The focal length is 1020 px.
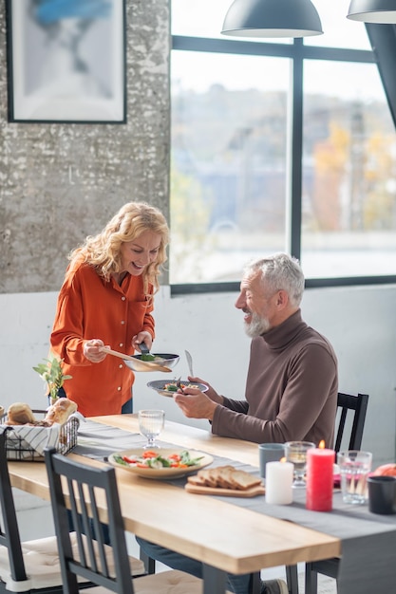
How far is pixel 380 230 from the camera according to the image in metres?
5.89

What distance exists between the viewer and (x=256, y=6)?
121 inches

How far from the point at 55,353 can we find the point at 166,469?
3.94ft

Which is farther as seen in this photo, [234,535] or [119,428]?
[119,428]

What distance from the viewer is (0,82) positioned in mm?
4348

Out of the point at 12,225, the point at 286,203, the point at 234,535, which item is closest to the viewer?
the point at 234,535

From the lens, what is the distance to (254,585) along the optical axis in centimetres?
293

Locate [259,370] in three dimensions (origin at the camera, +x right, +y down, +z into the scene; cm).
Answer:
(19, 23, 316)

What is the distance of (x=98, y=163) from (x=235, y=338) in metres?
1.13

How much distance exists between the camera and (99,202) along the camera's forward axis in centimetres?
463

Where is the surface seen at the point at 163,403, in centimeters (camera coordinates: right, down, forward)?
(-16, 51, 489)

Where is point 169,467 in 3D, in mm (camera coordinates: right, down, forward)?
(-71, 424, 2549)

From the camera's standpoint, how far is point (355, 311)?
5.53 meters

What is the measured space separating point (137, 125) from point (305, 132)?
3.75 ft

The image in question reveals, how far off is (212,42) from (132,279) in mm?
1794

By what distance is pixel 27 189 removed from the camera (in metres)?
4.47

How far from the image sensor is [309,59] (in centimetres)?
536

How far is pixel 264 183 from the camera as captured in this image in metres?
5.38

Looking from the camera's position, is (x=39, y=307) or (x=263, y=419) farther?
(x=39, y=307)

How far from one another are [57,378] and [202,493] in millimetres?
755

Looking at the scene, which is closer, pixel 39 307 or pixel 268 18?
pixel 268 18

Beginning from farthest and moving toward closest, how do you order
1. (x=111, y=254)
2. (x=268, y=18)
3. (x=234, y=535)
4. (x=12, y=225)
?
(x=12, y=225) > (x=111, y=254) > (x=268, y=18) > (x=234, y=535)

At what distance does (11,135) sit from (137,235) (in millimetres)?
1145
